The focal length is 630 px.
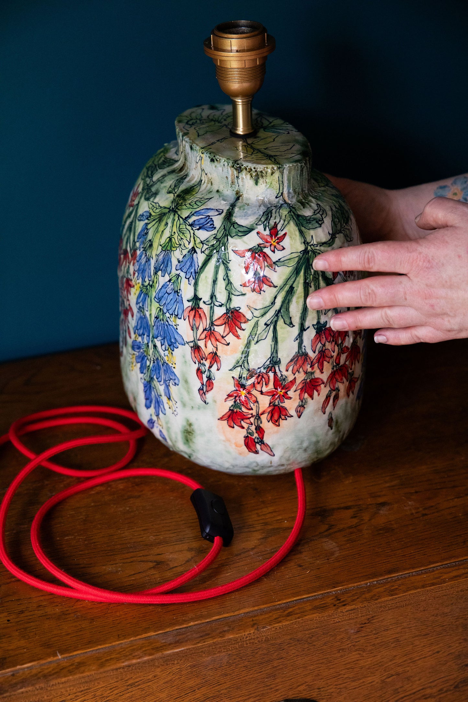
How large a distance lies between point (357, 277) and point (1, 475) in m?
0.45

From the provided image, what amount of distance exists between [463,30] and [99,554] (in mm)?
825

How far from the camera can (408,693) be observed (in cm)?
67

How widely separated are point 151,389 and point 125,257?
5.6 inches

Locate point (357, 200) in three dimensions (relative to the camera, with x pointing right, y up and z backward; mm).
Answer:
(159, 195, -820)

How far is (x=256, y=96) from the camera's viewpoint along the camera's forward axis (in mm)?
844

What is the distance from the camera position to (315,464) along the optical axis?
2.39 feet

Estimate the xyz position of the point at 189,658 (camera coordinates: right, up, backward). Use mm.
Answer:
(-39, -270, -556)

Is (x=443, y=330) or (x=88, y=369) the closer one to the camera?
(x=443, y=330)

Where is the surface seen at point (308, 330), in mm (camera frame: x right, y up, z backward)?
(69, 19, -584)

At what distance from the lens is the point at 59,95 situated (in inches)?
30.5

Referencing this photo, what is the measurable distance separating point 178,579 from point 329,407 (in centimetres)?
22

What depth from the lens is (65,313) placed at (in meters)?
0.92

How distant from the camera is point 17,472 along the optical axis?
28.6 inches

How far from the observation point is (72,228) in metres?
0.86

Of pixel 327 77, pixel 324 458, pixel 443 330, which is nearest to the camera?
pixel 443 330

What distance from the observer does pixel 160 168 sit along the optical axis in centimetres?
66

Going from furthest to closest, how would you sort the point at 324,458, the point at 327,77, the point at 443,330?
the point at 327,77 → the point at 324,458 → the point at 443,330

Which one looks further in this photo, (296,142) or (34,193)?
(34,193)

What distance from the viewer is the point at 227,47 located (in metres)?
0.55

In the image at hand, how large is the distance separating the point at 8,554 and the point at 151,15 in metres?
0.63

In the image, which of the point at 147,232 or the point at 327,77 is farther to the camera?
the point at 327,77

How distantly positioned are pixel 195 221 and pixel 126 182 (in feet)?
1.04
